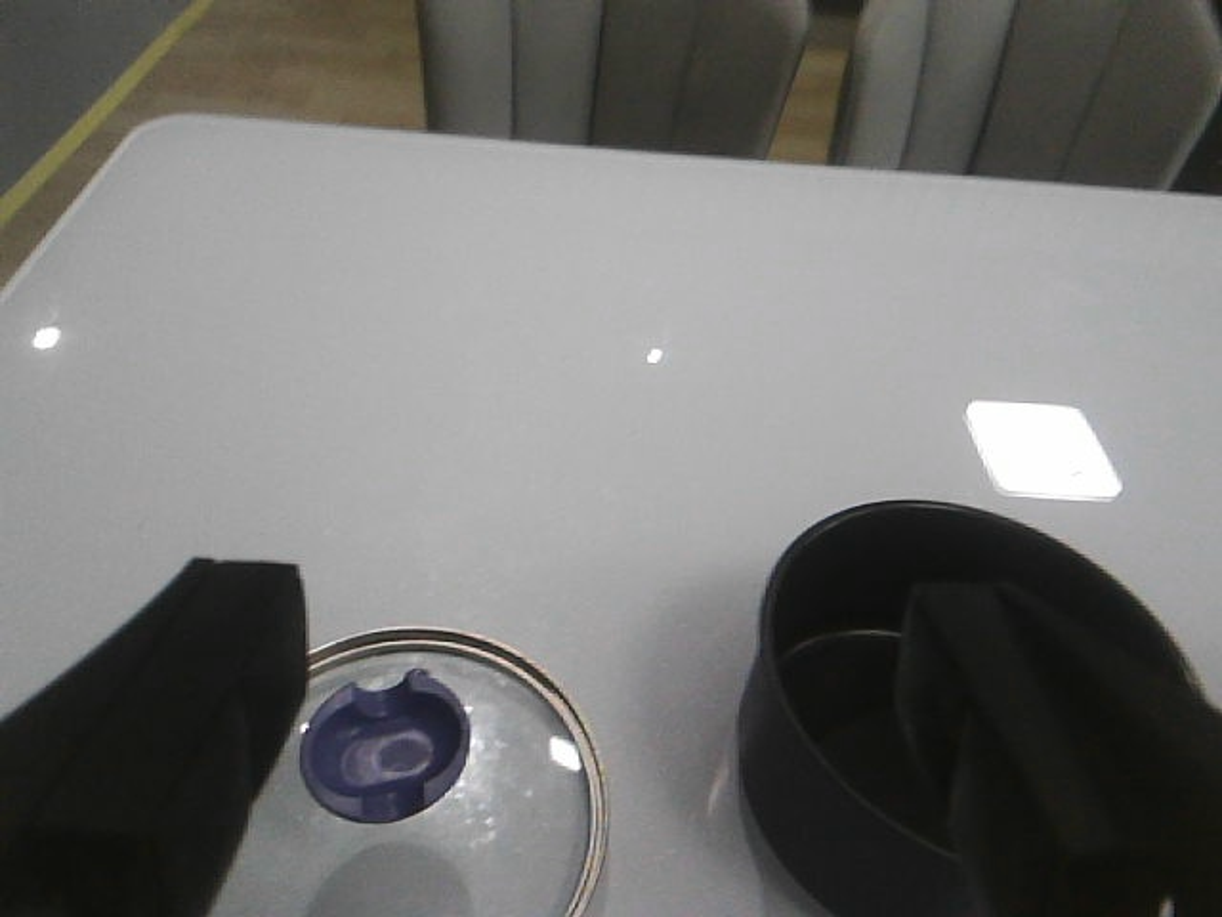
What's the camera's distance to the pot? 0.345 m
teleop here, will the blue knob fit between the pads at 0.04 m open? No
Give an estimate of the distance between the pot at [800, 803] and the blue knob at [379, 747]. 0.157 m
